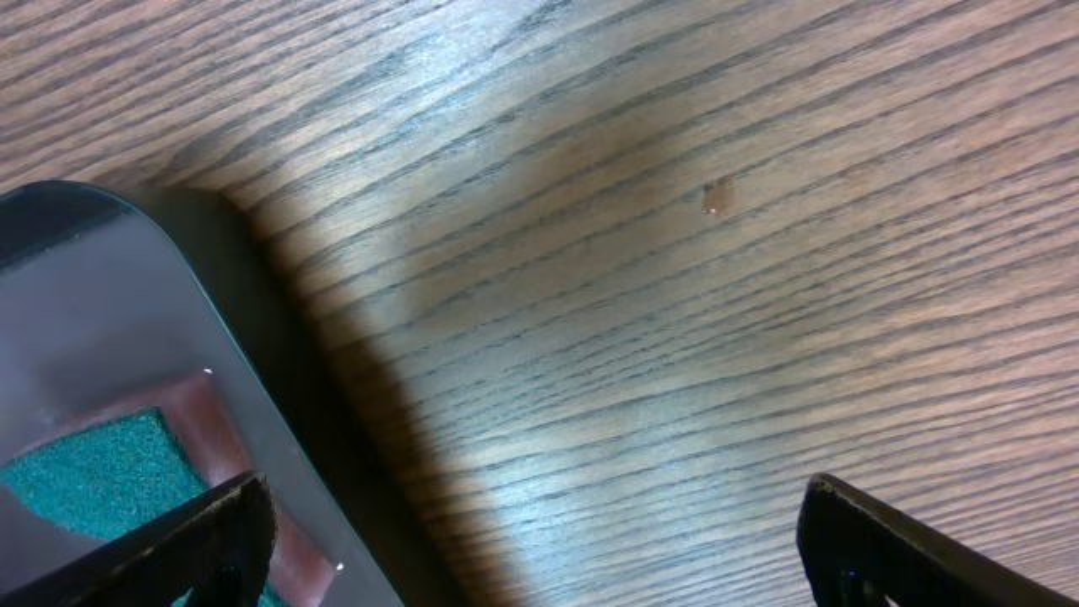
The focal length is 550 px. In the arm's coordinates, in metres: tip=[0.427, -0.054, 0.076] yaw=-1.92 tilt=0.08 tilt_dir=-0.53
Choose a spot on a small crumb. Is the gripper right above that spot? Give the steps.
Small crumb: at (717, 188)
Spot straight below the gripper: (532, 325)
Gap right in the image ≈ 0.053 m
Gap up in the image ≈ 0.043 m
Image right, in the arm's axes = (cos(yaw), sin(yaw)) = (cos(-1.92), sin(-1.92)) = (-0.342, -0.940)
Image up, in the arm's axes = (-sin(yaw), cos(yaw)) = (0.940, -0.342)
Move = gap right × image right + gap up × image up = 0.053 × (-0.342, -0.940) + 0.043 × (0.940, -0.342) = (0.022, -0.065) m
Goal = tip + move = (0.427, -0.054) + (0.022, -0.065) = (0.449, -0.119) m
Length of the move = √(0.022² + (-0.065)²) = 0.069 m
Lined up (within 0.02 m)? 0.069 ≥ 0.02, so no
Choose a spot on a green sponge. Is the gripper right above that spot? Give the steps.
Green sponge: at (107, 478)
Spot straight below the gripper: (532, 325)
Gap right in the image ≈ -0.122 m
Gap up in the image ≈ -0.037 m
Image right, in the arm's axes = (cos(yaw), sin(yaw)) = (cos(-1.92), sin(-1.92)) = (-0.342, -0.940)
Image up, in the arm's axes = (-sin(yaw), cos(yaw)) = (0.940, -0.342)
Move = gap right × image right + gap up × image up = -0.122 × (-0.342, -0.940) + (-0.037) × (0.940, -0.342) = (0.007, 0.127) m
Goal = tip + move = (0.427, -0.054) + (0.007, 0.127) = (0.434, 0.073) m
Length of the move = √(0.007² + 0.127²) = 0.127 m
Lined up (within 0.02 m)? 0.127 ≥ 0.02, so no
